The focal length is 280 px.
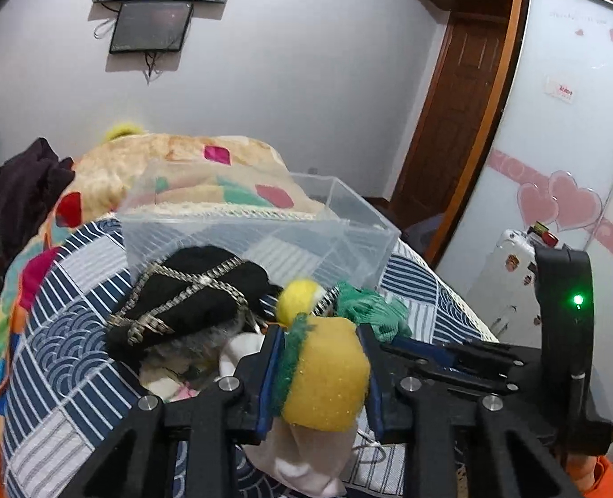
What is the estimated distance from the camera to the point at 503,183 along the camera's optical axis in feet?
3.370

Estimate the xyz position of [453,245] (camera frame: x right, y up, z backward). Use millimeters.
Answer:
(772, 28, -1304)

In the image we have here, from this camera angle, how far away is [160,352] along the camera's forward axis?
0.142 m

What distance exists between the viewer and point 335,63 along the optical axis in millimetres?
1512

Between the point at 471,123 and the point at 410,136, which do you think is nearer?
the point at 471,123

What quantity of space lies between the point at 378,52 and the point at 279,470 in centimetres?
219.8

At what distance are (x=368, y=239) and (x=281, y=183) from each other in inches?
6.79

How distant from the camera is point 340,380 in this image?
0.238 feet

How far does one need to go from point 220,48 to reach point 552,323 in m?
1.659

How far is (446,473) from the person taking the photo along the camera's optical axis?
38mm

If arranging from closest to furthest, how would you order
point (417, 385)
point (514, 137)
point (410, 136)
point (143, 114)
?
point (417, 385), point (514, 137), point (143, 114), point (410, 136)

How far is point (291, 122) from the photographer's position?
64.73 inches

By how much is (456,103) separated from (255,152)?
1749mm

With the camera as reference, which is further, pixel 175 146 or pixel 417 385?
pixel 175 146

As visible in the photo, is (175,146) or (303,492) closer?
(303,492)

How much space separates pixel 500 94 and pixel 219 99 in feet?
4.772

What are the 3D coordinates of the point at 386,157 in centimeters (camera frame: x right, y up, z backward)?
(68.6, 80.2, -223.3)

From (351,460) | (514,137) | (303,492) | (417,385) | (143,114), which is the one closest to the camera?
(417,385)

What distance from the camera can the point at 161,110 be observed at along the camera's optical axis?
120.0 cm

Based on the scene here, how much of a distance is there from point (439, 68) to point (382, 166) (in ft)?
3.432

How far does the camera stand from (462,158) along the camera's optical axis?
173.2 centimetres

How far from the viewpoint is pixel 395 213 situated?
2368 mm

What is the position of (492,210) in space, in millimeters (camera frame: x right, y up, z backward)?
(883, 196, -1093)
